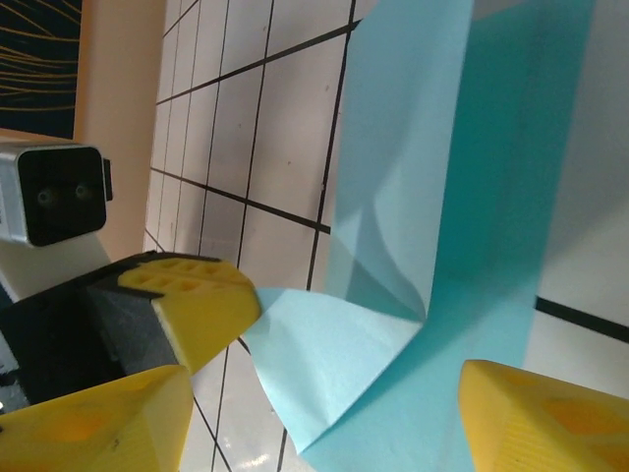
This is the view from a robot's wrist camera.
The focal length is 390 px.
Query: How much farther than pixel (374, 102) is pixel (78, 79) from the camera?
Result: 45.3 centimeters
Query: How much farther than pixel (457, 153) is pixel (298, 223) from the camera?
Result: 8.9 centimeters
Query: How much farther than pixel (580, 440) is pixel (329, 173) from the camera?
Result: 14.1 centimeters
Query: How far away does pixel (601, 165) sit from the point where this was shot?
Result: 9.7 centimeters
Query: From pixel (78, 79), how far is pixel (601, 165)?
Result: 72.3 centimeters
